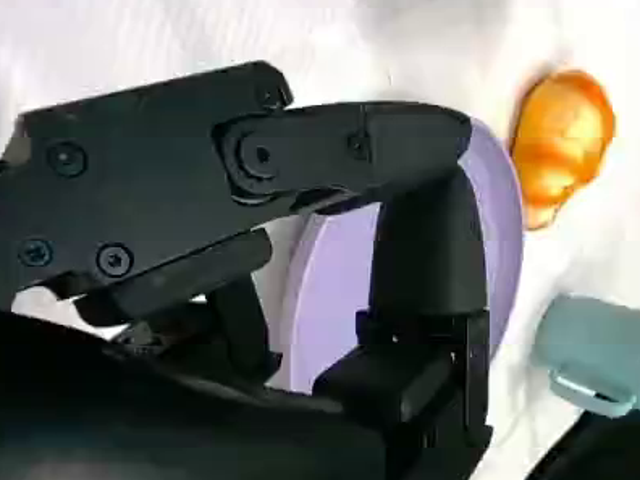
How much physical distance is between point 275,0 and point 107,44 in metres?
0.07

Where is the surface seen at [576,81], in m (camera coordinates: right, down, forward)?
(0.163, -0.102, 0.398)

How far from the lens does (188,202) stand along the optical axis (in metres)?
0.08

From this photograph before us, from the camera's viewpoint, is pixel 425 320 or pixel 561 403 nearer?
pixel 425 320

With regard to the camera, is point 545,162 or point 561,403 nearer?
point 545,162

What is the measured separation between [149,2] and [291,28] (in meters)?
0.06

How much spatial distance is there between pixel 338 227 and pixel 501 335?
149mm

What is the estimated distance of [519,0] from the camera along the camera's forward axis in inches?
14.99

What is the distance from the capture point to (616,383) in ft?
1.43

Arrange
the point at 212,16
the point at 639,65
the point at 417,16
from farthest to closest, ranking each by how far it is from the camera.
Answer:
the point at 639,65 → the point at 417,16 → the point at 212,16

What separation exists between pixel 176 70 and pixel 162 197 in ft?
0.53

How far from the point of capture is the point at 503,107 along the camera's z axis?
39.2 centimetres

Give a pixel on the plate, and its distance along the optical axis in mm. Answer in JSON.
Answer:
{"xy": [498, 251], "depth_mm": 387}

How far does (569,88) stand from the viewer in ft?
1.29

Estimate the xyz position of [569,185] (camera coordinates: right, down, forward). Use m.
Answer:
(0.165, -0.037, 0.407)

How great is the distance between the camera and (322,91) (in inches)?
11.05

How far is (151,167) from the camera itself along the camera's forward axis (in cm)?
7.9

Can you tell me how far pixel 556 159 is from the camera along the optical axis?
395mm
